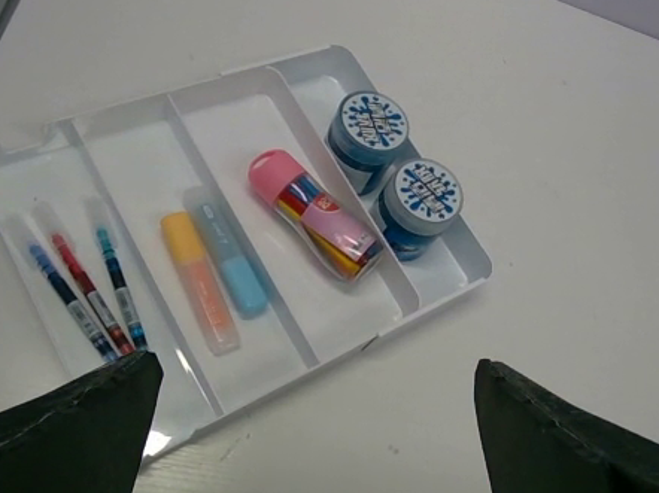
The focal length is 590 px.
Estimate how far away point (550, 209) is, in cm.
61.2
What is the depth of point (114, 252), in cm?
45.4
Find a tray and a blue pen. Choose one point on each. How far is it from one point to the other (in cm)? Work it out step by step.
Tray: pixel (133, 155), depth ≈ 49.1 cm
Blue pen: pixel (96, 207), depth ≈ 46.4 cm
Difference in the image plane ≈ 5.2 cm
Depth difference = 49.1 − 46.4 = 2.7 cm
Total distance = √(difference in the image plane² + depth difference²) = √(5.2² + 2.7²) = 5.9 cm
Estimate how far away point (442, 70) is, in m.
0.643
